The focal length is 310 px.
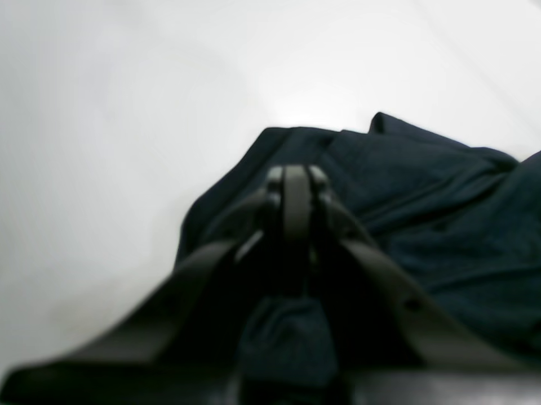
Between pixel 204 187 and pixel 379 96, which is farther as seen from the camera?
pixel 379 96

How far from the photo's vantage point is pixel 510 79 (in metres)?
0.327

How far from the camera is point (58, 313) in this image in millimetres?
160

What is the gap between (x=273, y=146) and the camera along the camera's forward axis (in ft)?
0.729

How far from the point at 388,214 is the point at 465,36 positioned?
26.7cm

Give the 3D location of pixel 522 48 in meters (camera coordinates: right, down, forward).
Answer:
(0.312, -0.192, 0.358)

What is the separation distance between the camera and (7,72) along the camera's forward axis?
201 millimetres

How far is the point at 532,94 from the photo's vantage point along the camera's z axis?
32.8 cm

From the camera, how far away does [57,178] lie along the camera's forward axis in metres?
0.184

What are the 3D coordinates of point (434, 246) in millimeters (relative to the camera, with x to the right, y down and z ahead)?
(115, 31, 207)

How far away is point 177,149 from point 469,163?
0.754 feet

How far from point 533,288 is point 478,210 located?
0.069 m

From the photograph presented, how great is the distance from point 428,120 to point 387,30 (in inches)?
4.21

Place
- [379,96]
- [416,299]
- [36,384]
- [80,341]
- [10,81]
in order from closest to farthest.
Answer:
[36,384] < [416,299] < [80,341] < [10,81] < [379,96]

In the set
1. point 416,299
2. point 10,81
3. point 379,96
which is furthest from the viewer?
point 379,96

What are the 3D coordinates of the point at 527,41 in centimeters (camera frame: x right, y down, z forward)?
(32.7, -20.5, 36.7)

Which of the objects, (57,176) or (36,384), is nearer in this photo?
(36,384)

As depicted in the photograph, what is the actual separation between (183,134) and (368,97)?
159mm

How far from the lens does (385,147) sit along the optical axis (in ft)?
0.772

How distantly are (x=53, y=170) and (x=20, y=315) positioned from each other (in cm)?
8.0

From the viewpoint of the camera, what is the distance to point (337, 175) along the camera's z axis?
0.728 ft

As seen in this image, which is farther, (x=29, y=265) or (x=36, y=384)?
(x=29, y=265)

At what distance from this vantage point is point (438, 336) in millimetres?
54
